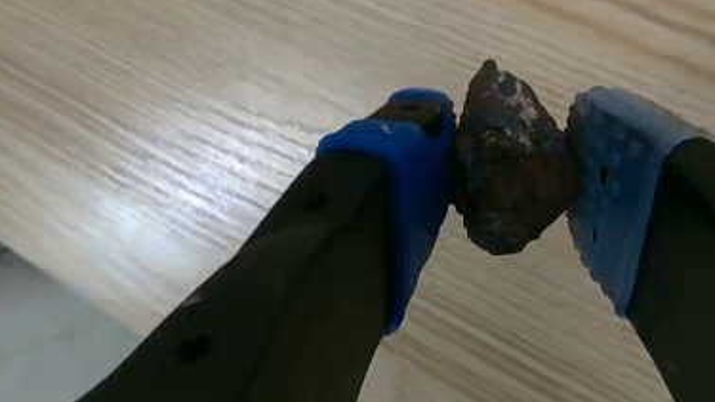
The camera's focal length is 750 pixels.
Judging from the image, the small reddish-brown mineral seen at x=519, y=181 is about 31 millimeters long.
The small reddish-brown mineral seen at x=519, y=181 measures 21 millimeters across.
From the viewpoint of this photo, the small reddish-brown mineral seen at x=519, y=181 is 128 millimeters away.
